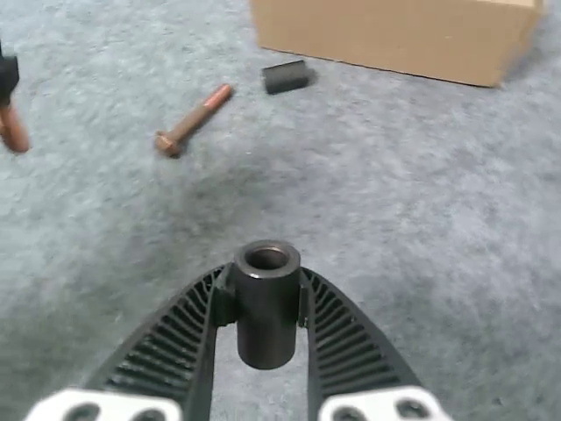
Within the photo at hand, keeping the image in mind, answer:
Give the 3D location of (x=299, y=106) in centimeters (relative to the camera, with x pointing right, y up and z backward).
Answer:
(0.8, 7.8, -29.7)

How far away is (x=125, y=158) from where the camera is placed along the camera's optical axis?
28.6 centimetres

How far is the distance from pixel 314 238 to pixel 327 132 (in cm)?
8.3

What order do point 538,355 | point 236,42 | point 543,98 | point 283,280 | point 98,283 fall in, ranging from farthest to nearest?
point 236,42 > point 543,98 > point 98,283 > point 538,355 > point 283,280

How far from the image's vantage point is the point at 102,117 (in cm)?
30.4

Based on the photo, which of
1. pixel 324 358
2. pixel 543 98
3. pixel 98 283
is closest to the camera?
pixel 324 358

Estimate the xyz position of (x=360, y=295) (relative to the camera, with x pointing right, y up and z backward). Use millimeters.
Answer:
(42, -49, -231)

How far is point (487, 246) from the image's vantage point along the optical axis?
0.783 feet

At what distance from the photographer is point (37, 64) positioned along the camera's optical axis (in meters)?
0.335

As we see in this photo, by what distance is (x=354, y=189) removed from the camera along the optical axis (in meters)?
0.262

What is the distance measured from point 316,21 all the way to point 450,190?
15.3 cm

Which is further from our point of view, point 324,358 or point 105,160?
point 105,160

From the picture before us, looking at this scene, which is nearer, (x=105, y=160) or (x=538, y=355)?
(x=538, y=355)

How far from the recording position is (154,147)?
0.288 m

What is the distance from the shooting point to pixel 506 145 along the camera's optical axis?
0.270 m

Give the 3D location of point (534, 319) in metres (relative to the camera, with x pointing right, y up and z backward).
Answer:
(0.135, -0.060, -0.218)

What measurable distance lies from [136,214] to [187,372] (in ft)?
0.655

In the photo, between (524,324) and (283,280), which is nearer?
(283,280)

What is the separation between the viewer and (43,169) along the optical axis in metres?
0.286

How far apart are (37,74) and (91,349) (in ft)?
0.784

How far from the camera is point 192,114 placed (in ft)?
0.939

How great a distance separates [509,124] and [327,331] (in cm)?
24.7

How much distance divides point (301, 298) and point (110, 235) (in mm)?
185
